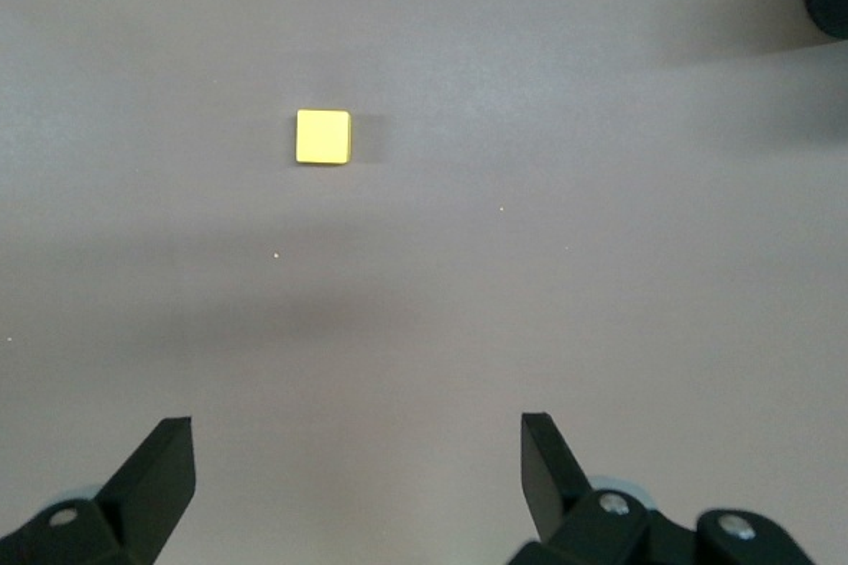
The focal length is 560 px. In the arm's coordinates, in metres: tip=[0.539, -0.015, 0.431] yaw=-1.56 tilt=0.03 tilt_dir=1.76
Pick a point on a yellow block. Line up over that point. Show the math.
Yellow block: at (325, 130)
Spot straight below the gripper: (391, 229)
Error right in the picture ≈ -0.062 m
Error up in the picture ≈ 0.104 m
Picture right, in the arm's axes = (cos(yaw), sin(yaw)) = (cos(-1.56), sin(-1.56)) = (0.011, -1.000)
Picture up, in the arm's axes = (-sin(yaw), cos(yaw)) = (1.000, 0.011)
Move = error right × picture right + error up × picture up = -0.062 × (0.011, -1.000) + 0.104 × (1.000, 0.011) = (0.103, 0.063) m
Target = tip + move = (0.539, -0.015) + (0.103, 0.063) = (0.642, 0.048) m
Distance to move = √(0.103² + 0.063²) = 0.121 m
Already lined up (within 0.02 m)? 0.121 ≥ 0.02, so no
